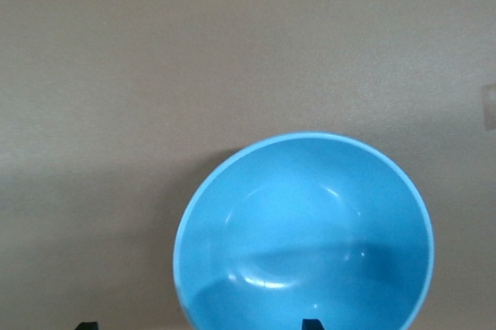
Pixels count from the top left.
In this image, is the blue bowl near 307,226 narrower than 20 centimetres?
yes

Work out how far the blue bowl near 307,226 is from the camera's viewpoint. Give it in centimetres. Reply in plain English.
From the viewpoint of this photo, the blue bowl near 307,226 is 22.2 centimetres away.

